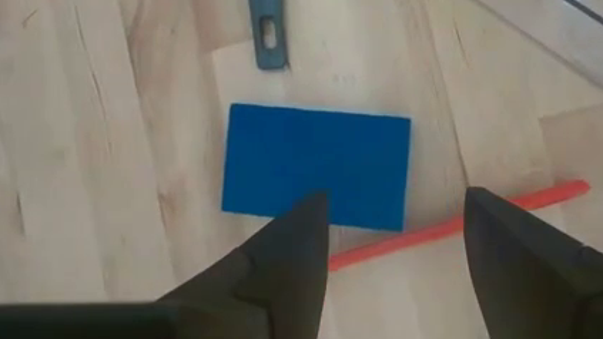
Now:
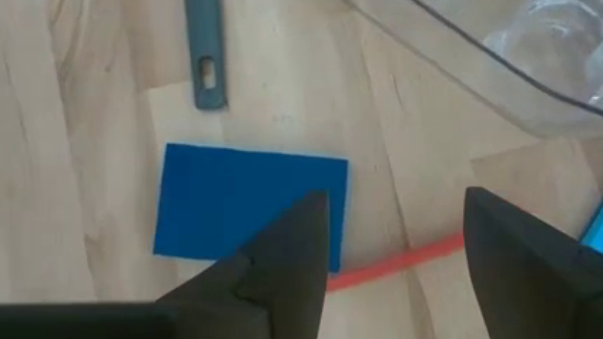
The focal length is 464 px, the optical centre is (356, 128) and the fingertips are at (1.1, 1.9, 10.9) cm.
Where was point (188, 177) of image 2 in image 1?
[253, 136]
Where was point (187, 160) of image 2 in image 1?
[251, 120]
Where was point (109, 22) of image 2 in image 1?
out of view
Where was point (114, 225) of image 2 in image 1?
[185, 183]
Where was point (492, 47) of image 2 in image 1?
out of view
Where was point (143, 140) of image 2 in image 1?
[209, 101]
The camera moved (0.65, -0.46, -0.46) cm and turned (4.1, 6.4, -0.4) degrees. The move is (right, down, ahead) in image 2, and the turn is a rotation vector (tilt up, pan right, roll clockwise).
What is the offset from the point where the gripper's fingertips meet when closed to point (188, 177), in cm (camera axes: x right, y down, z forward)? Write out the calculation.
Same point in image 1: (253, 136)
Lens distortion: small
Corrected for the turn = (253, 136) rotated by (-4.1, -6.4, 0.4) degrees = (196, 169)
Shift in x = 196 - 188 = 8 px, too small to triangulate
Depth ~ 26.1 cm
Right of the camera = (x - centre x) * depth / focal length = (188 - 356) * 26.1 / 464 = -9.5 cm
Down from the camera = (y - centre y) * depth / focal length = (177 - 128) * 26.1 / 464 = 2.8 cm
Offset = (right, down, depth) - fingertips = (-9.5, 2.8, 26.1) - (1.1, 1.9, 10.9) = (-10.6, 0.9, 15.2) cm
Between the fingers? no
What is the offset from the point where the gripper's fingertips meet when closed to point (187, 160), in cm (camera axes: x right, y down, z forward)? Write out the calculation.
Same point in image 1: (251, 120)
Lens distortion: small
Corrected for the turn = (251, 120) rotated by (-4.1, -6.4, 0.4) degrees = (195, 153)
Shift in x = 195 - 187 = 8 px, too small to triangulate
Depth ~ 26.3 cm
Right of the camera = (x - centre x) * depth / focal length = (187 - 356) * 26.3 / 464 = -9.6 cm
Down from the camera = (y - centre y) * depth / focal length = (160 - 128) * 26.3 / 464 = 1.8 cm
Offset = (right, down, depth) - fingertips = (-9.6, 1.8, 26.3) - (1.1, 1.9, 10.9) = (-10.7, -0.1, 15.4) cm
Between the fingers? no
